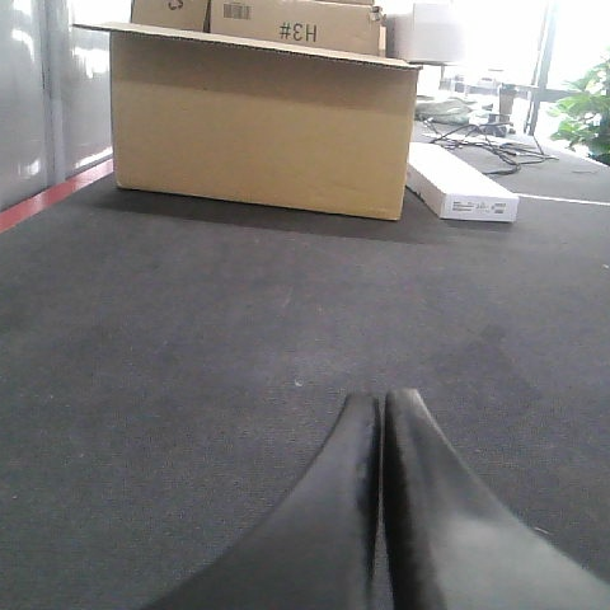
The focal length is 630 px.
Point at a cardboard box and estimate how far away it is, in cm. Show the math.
Pixel: (223, 117)
Endpoints: (112, 103), (409, 140)
Apparent size = √((409 - 112)² + (140 - 103)²) = 299 px
Physical size ≈ 44.5 cm
Distance = focal length × physical size / apparent size = 630 × 44.5 / 299 = 93.8 cm
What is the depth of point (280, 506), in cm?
7.8
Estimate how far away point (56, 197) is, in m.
0.936
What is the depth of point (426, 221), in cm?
104.2
